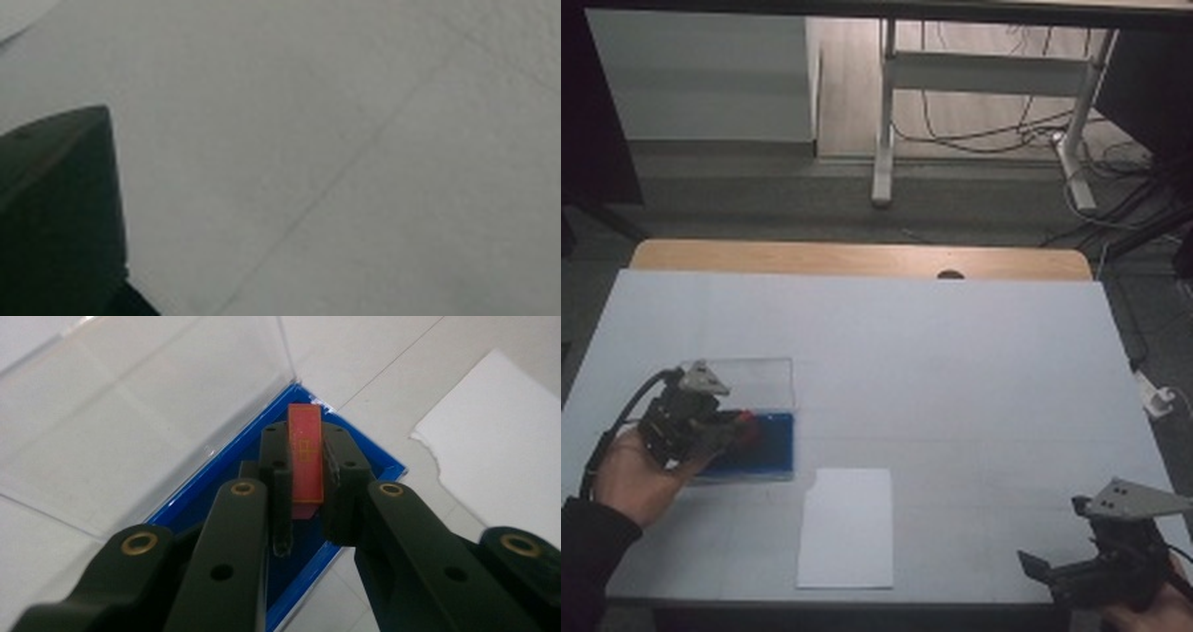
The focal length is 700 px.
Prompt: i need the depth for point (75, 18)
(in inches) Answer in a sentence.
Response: Relative to the camera, point (75, 18) sits at a depth of 9.0 in.

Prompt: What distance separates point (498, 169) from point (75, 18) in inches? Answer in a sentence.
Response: In the real scene, point (498, 169) and point (75, 18) are separated by 5.5 in, point to point.

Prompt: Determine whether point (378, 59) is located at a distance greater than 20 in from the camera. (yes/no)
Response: No.

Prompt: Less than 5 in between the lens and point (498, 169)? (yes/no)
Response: No.

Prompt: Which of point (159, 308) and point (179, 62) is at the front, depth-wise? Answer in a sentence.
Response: Looking at point (159, 308) and point (179, 62), what sits nearer the lens is point (159, 308).

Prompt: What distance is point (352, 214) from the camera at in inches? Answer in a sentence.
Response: Point (352, 214) sits 7.1 in from the camera.

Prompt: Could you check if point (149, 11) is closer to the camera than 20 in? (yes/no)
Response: Yes.

